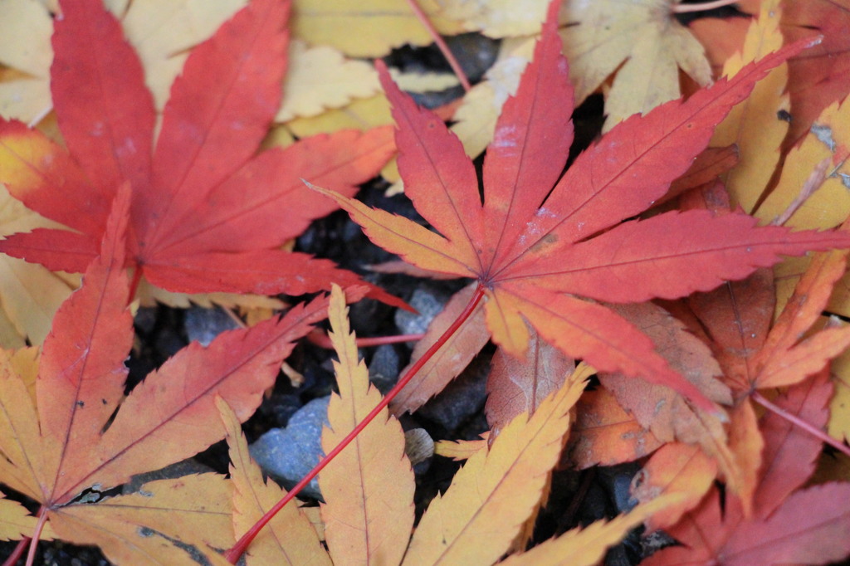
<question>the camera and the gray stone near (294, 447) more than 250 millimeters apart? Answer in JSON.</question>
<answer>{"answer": false}</answer>
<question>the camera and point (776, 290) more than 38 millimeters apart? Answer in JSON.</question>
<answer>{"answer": true}</answer>
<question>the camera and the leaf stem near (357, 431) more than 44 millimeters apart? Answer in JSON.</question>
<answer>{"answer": true}</answer>
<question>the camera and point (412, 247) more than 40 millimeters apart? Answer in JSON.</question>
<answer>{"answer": true}</answer>
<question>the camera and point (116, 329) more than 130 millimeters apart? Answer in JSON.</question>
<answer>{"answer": false}</answer>
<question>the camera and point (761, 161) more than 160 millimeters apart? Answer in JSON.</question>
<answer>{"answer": false}</answer>
